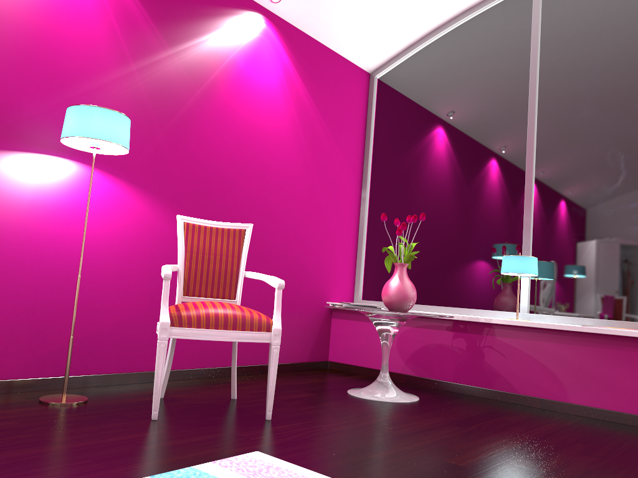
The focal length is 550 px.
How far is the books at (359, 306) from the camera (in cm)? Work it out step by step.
Edges: (333, 306), (377, 308)
Physical size ≈ 26.2 cm
Apparent size = √((377 - 333)² + (308 - 306)²) = 44 px
Distance from the camera = focal length × physical size / apparent size = 550 × 26.2 / 44 = 327.5 cm
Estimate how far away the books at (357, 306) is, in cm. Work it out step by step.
Edges: (329, 305), (377, 306)
Physical size ≈ 28.7 cm
Apparent size = √((377 - 329)² + (306 - 305)²) = 48 px
Distance from the camera = focal length × physical size / apparent size = 550 × 28.7 / 48 = 328.9 cm
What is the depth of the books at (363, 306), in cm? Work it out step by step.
Edges: (340, 303), (385, 307)
Physical size ≈ 26.7 cm
Apparent size = √((385 - 340)² + (307 - 303)²) = 45 px
Distance from the camera = focal length × physical size / apparent size = 550 × 26.7 / 45 = 326.3 cm
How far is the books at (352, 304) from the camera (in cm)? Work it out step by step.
Edges: (326, 303), (377, 305)
Physical size ≈ 30.4 cm
Apparent size = √((377 - 326)² + (305 - 303)²) = 51 px
Distance from the camera = focal length × physical size / apparent size = 550 × 30.4 / 51 = 327.8 cm
